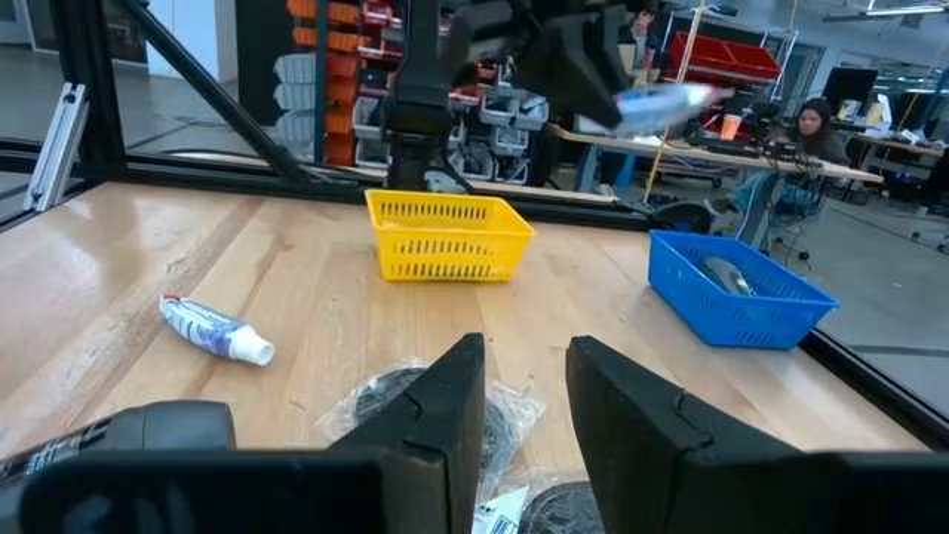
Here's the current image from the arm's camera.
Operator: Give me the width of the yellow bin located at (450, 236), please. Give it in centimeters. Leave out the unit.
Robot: 13.9
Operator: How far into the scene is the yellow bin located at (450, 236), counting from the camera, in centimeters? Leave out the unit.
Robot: 43.2
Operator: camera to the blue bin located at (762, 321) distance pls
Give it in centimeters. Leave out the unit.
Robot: 40.7
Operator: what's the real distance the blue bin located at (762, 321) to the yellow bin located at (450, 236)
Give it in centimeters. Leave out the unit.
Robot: 27.6
